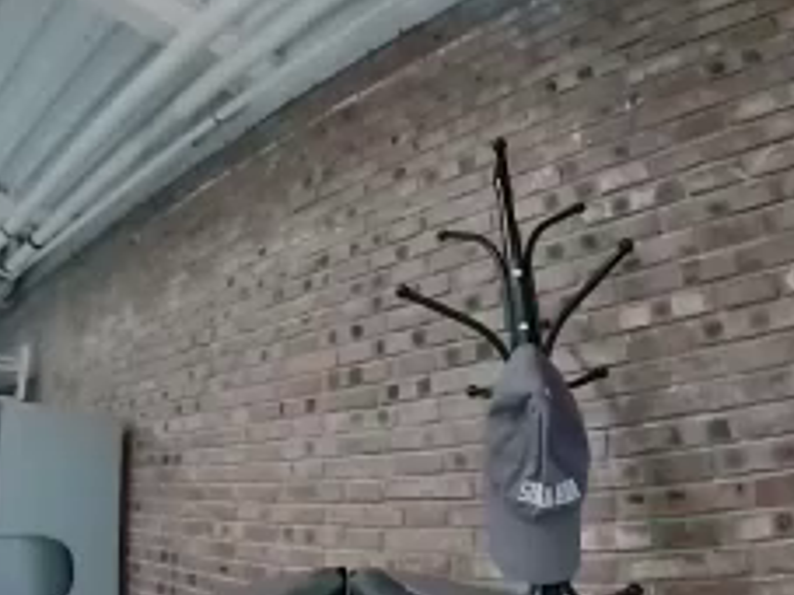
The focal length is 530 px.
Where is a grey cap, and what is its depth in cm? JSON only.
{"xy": [533, 435], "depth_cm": 59.9}
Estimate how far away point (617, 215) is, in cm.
101.5
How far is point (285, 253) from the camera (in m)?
1.645
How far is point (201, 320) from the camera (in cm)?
184.8
